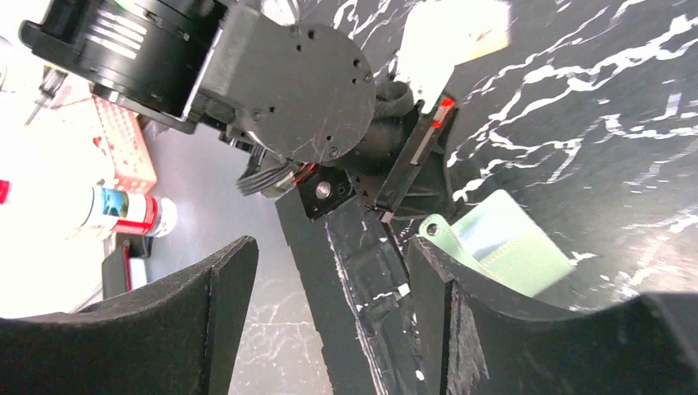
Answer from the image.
> Straight-line distance, gripper fingertips to the card holder at <527, 265>?
1: 4.3 inches
2: 7.6 inches
2
